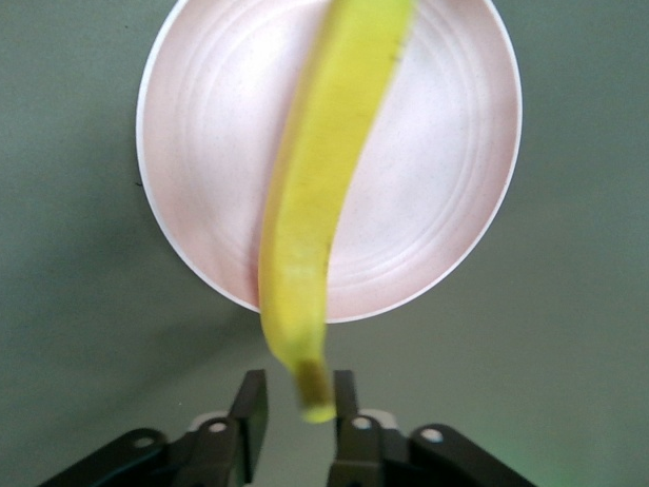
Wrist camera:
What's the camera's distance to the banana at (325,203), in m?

0.179

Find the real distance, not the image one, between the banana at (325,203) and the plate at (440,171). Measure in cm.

9.3

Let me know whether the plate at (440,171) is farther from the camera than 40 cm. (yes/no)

No

